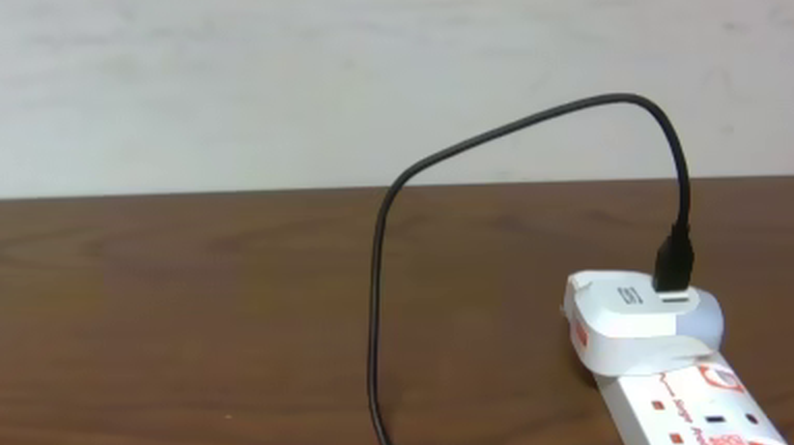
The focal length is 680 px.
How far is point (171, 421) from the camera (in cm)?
36.0
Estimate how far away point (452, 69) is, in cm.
56.3
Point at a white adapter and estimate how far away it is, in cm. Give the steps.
Pixel: (693, 425)
Endpoints: (622, 438), (734, 375)
Span in the image = √((734 − 622)² + (438 − 375)²) = 129 px
True span ≈ 6.1 cm
Distance from the camera = focal length × true span / span in the image = 680 × 6.1 / 129 = 32.2 cm
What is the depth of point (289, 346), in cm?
41.1
